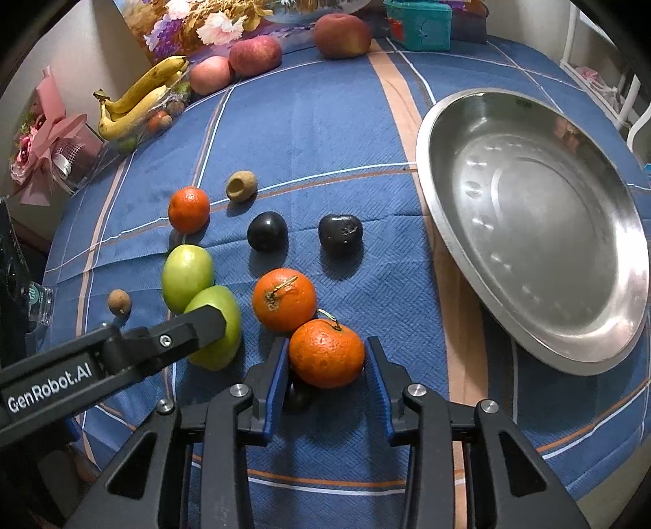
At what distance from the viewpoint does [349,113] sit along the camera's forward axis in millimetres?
187

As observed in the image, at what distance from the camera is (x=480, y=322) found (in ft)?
0.400

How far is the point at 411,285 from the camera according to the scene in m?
0.138

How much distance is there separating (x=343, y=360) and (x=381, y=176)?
12.6cm

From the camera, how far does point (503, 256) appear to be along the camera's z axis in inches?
5.09

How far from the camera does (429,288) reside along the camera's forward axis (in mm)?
135

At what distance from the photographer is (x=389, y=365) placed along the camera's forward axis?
3.77 inches

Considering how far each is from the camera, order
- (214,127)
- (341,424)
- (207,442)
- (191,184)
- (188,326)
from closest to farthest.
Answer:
(207,442), (188,326), (341,424), (191,184), (214,127)

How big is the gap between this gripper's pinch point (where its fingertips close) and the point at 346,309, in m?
0.027

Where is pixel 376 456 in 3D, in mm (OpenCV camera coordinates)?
(30, 100, 113)

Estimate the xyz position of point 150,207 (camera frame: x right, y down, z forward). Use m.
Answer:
(-0.195, -0.081, 0.222)

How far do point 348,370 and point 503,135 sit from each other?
0.224 metres

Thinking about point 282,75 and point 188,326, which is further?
point 282,75

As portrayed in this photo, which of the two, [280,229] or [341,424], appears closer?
[341,424]

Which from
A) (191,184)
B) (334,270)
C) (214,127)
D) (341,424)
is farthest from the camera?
(214,127)

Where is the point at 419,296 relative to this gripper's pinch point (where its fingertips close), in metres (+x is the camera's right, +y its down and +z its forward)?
(0.053, -0.027, 0.006)

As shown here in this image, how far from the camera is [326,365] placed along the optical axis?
0.355ft

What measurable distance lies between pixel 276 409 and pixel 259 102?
29.6 centimetres

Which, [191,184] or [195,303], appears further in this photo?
[191,184]

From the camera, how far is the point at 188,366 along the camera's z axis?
0.512ft

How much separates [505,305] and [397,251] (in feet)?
0.242

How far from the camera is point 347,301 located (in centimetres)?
14.4

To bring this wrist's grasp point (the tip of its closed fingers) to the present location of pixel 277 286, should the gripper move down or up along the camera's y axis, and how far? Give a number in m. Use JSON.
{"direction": "up", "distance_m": 0.033}

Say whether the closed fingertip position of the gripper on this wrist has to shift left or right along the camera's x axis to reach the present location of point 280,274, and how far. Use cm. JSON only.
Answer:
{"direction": "left", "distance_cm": 2.4}

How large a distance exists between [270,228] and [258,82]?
0.258 metres

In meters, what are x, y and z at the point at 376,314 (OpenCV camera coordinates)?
(0.030, 0.020, 0.138)

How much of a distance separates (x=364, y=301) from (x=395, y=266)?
2.7 cm
